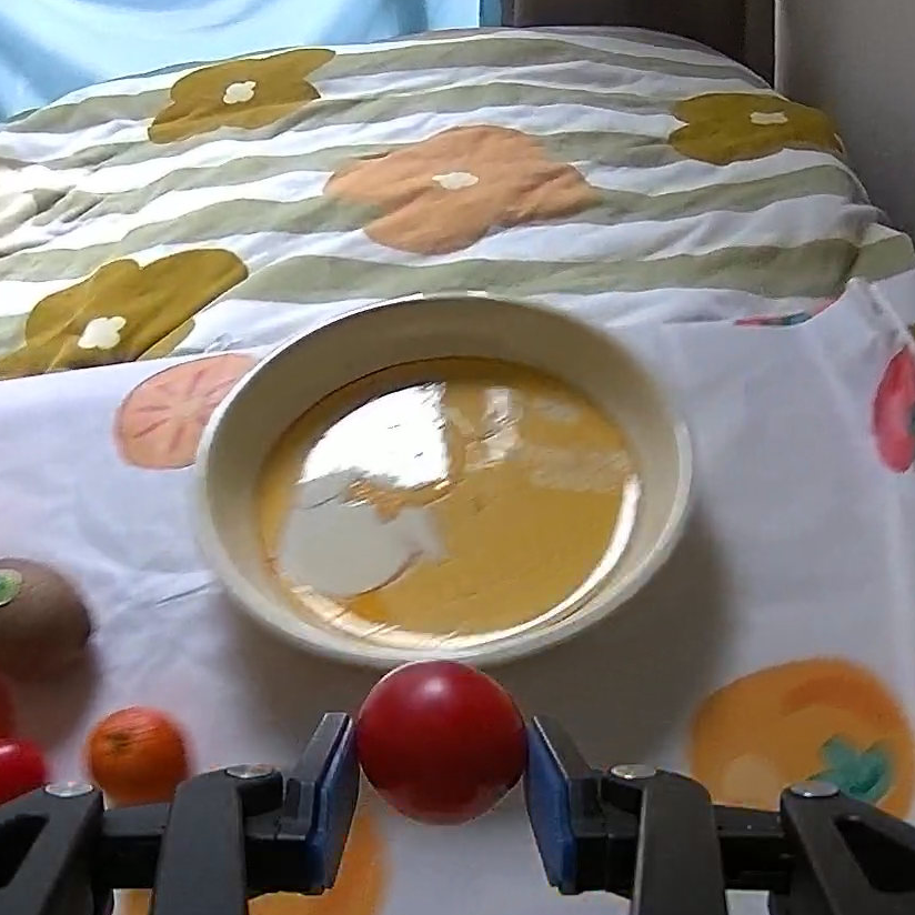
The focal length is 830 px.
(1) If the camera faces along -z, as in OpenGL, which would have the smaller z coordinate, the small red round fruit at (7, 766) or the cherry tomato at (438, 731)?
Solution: the small red round fruit
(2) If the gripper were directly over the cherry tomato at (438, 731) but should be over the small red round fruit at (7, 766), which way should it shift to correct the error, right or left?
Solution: left
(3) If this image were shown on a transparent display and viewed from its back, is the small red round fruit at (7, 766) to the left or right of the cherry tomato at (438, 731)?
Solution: right
